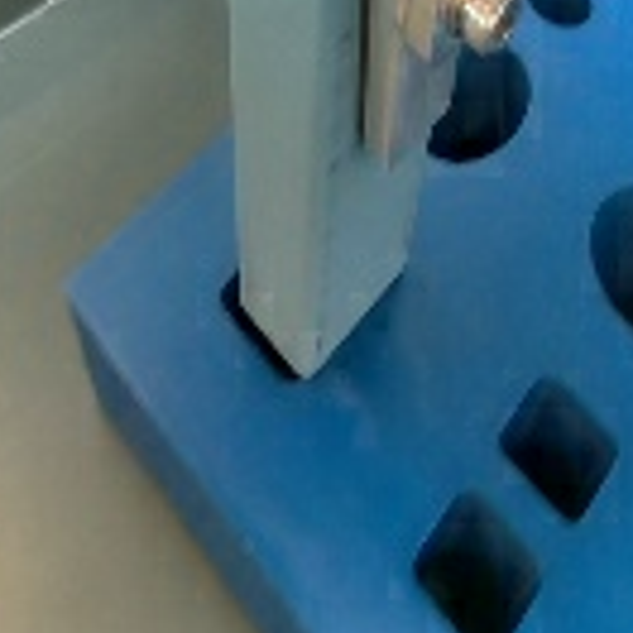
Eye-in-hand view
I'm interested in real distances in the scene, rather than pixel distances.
<question>Can you measure the spot at pixel (520, 328) to the spot at pixel (338, 88)?</question>
<answer>approx. 0.089 m</answer>
<question>Say which is more distant from the camera: the spot at pixel (299, 328) or the spot at pixel (510, 151).</question>
<answer>the spot at pixel (510, 151)</answer>
<question>Please identify which of the spot at pixel (405, 438) and the spot at pixel (338, 88) is nearest the camera.</question>
<answer>the spot at pixel (338, 88)</answer>
<question>For this image, determine the depth of the spot at pixel (98, 366).</question>
<answer>approx. 0.201 m</answer>
<question>Estimate the camera's range to the spot at pixel (520, 328).</question>
<answer>approx. 0.195 m</answer>
<question>Are the camera and the spot at pixel (357, 496) more than 0.3 m apart? Reply YES or NO.</question>
<answer>NO</answer>
